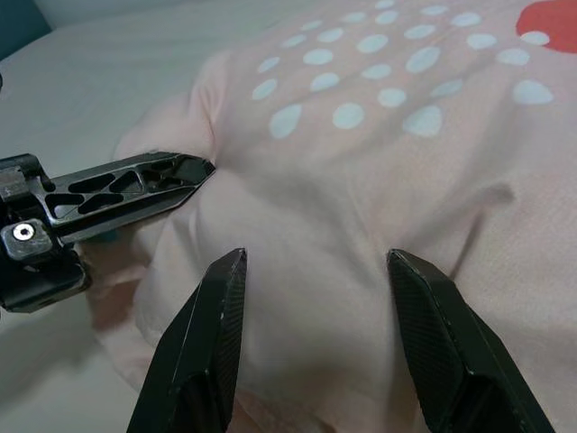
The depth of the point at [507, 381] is 6.5 cm.
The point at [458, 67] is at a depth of 13.2 cm.
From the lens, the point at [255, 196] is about 13.4 cm away.
